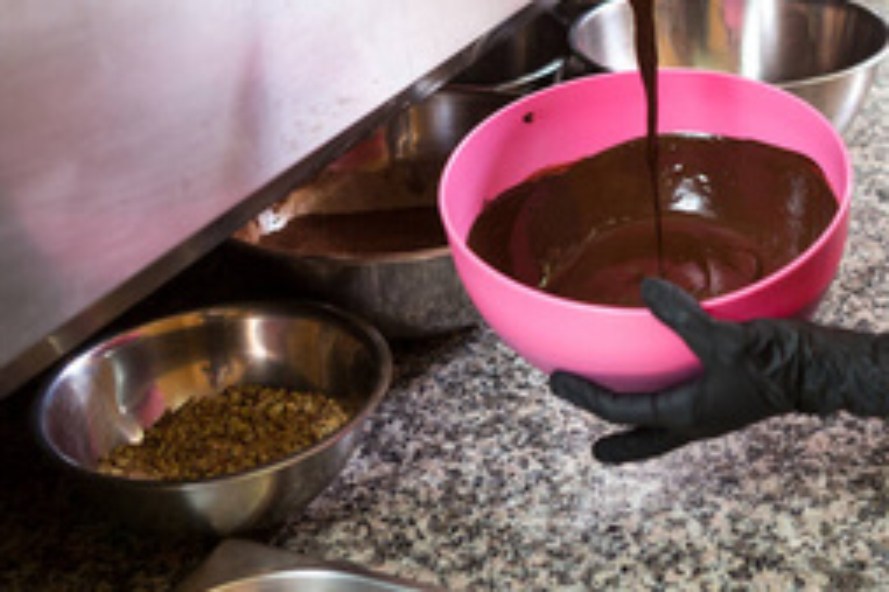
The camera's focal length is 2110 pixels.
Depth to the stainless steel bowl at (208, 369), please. The depth is 124.7 cm.
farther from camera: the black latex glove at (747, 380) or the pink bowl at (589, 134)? The pink bowl is the more distant one.
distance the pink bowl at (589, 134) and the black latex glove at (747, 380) About 25.1 cm.
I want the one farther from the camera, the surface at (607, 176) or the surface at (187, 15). It would be the surface at (607, 176).
